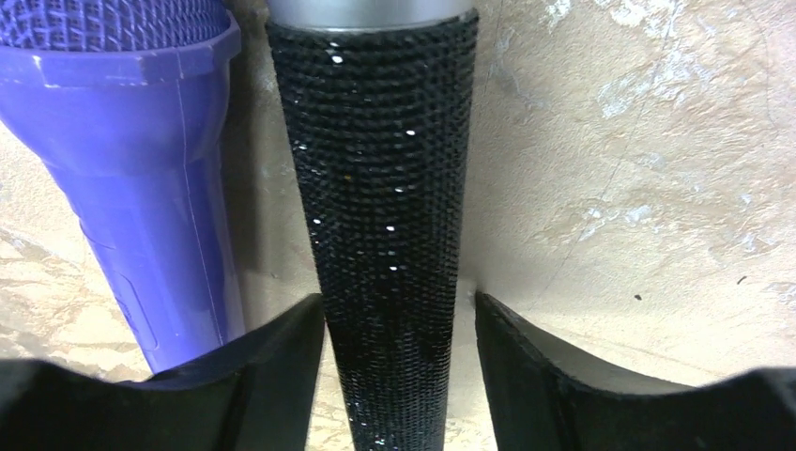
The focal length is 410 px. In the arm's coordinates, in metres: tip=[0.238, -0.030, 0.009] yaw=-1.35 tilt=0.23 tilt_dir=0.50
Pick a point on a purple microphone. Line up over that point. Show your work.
Purple microphone: pixel (142, 169)
Spot straight below the gripper: (400, 303)
Gap right in the image ≈ -0.050 m
Gap up in the image ≈ 0.069 m
Image right, in the arm's axes = (cos(yaw), sin(yaw)) = (cos(-1.35), sin(-1.35)) = (0.219, -0.976)
Image up, in the arm's axes = (-sin(yaw), cos(yaw)) = (0.976, 0.219)
Move = gap right · image right + gap up · image up = -0.050 · (0.219, -0.976) + 0.069 · (0.976, 0.219) = (0.056, 0.064) m
Goal = tip + move = (0.238, -0.030) + (0.056, 0.064) = (0.294, 0.034) m
Length of the move = √(0.056² + 0.064²) = 0.085 m
Lined up before moving (within 0.02 m)? 0.085 ≥ 0.02, so no
